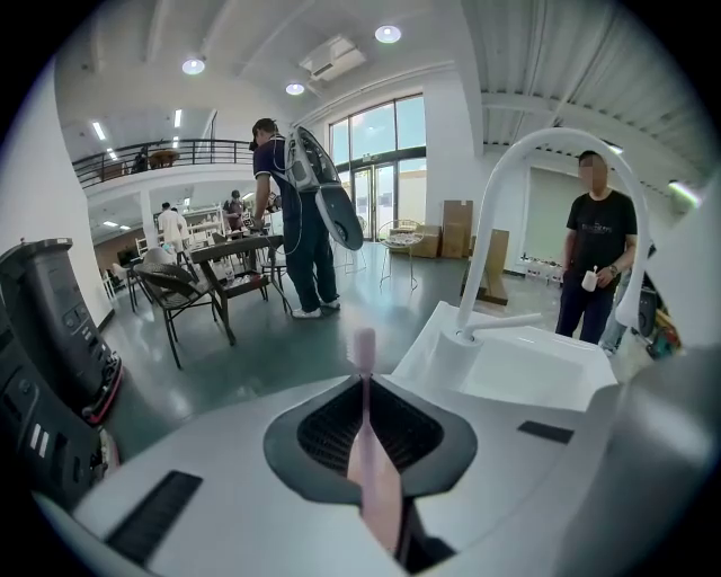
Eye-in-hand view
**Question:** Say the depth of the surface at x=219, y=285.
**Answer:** 0.90 m.

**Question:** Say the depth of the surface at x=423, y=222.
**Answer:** 4.27 m.

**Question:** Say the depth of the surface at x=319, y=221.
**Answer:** 1.07 m.

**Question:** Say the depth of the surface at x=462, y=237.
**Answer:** 3.23 m.

